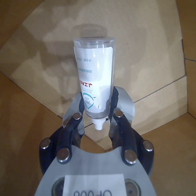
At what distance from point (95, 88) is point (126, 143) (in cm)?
5.8

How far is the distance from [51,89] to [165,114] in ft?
0.742

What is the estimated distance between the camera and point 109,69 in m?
0.088

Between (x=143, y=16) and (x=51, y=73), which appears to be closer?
(x=143, y=16)

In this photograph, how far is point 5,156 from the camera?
0.078m

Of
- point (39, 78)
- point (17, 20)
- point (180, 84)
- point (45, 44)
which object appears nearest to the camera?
point (17, 20)

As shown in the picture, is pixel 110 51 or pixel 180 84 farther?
pixel 180 84

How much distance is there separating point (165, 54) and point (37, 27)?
160 mm

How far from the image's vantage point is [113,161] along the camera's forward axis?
0.056 m

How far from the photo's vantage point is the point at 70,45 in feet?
0.327

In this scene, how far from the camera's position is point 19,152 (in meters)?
0.089

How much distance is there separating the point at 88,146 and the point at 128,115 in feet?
0.497

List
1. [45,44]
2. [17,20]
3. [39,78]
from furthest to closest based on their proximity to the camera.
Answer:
[39,78] → [45,44] → [17,20]

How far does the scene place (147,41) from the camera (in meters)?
0.104

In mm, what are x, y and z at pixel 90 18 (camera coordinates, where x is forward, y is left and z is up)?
(87, 8, 83)

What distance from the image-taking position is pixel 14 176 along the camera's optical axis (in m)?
0.076

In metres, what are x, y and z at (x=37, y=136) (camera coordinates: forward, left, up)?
(0.114, 0.079, -0.050)

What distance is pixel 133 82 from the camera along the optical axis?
0.137m

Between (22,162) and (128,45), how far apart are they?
17.6 cm

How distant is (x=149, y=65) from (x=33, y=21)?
149mm

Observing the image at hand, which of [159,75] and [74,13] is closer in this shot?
[74,13]

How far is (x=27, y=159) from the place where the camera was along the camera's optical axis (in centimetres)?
9.3

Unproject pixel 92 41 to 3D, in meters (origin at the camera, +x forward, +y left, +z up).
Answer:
(0.070, 0.005, 0.046)
